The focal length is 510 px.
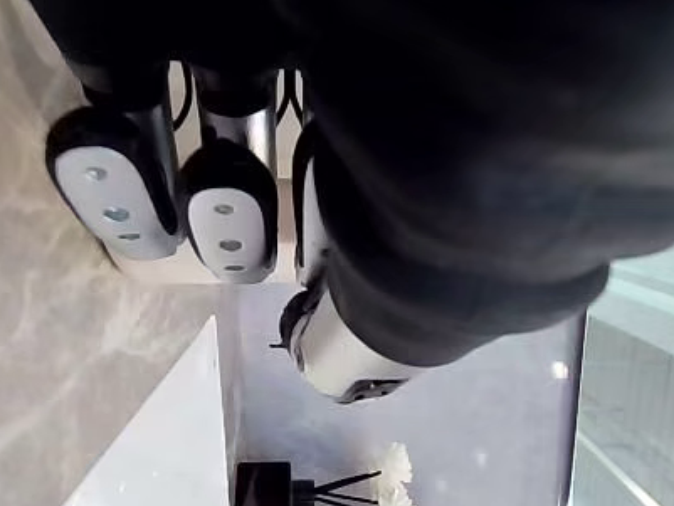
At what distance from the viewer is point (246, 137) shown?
0.10 meters

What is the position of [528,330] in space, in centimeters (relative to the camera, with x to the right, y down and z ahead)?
(2.7, 1.1, 7.2)

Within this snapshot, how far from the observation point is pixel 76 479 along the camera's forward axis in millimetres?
151

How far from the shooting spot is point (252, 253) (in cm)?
11.8

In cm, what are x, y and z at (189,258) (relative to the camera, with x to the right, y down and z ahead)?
(-5.5, 0.2, 18.5)

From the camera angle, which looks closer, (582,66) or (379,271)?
(582,66)

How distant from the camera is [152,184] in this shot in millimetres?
101

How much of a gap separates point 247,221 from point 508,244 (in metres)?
0.06

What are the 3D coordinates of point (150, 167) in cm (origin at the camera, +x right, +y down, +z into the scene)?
(-3.6, -1.6, 9.7)

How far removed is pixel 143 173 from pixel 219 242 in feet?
0.08

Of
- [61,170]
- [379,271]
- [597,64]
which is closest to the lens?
[597,64]

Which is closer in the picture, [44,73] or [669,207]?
[669,207]

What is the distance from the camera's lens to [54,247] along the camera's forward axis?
0.396ft

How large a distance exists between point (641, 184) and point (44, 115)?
11.4 centimetres

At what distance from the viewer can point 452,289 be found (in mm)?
65

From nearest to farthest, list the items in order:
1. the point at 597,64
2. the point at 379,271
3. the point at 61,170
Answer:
the point at 597,64 < the point at 379,271 < the point at 61,170

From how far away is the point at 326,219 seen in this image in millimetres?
72

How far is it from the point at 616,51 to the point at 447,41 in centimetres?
1.4

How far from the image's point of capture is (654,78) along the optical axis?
1.80 inches

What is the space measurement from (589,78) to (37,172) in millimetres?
110

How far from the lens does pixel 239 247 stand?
117 millimetres
